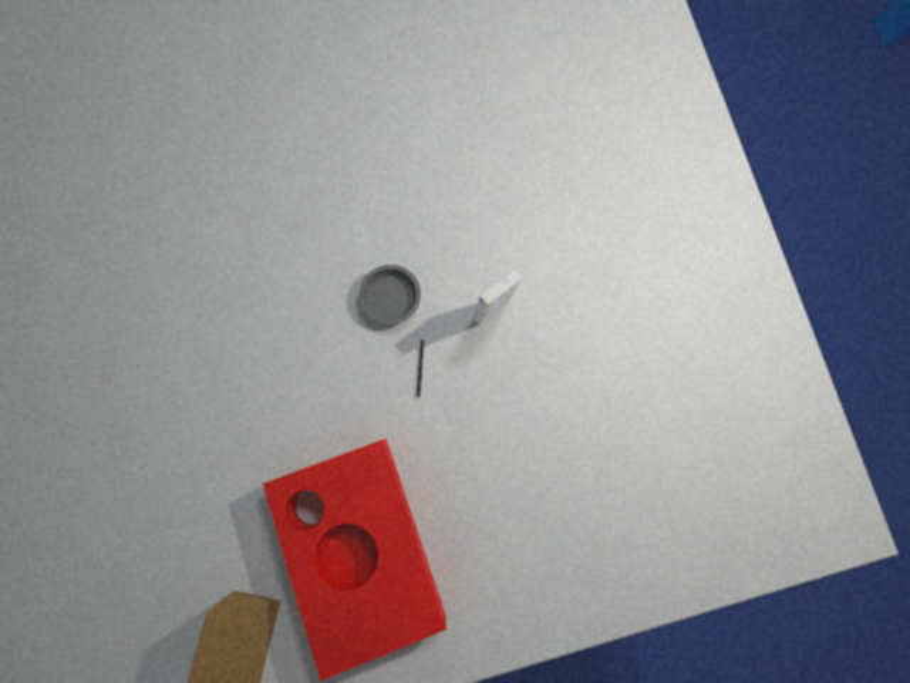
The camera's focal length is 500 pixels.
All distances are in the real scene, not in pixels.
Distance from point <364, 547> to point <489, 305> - 0.236m
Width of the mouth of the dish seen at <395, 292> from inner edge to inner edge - 0.050m
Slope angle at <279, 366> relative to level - 0 degrees
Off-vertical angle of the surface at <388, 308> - 90 degrees
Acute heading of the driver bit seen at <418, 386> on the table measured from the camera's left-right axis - 87 degrees
